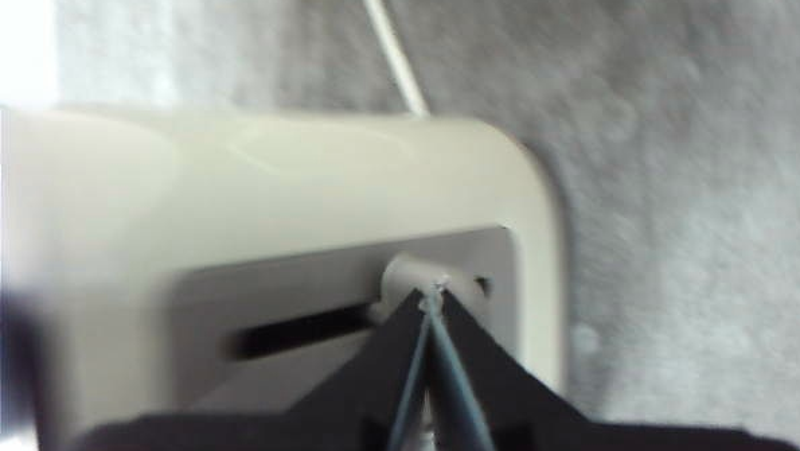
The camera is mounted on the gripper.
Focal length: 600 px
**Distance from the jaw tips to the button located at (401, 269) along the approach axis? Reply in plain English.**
Depth-wise, along the approach, the button located at (401, 269) lies in front of the fingers by 0.8 inches.

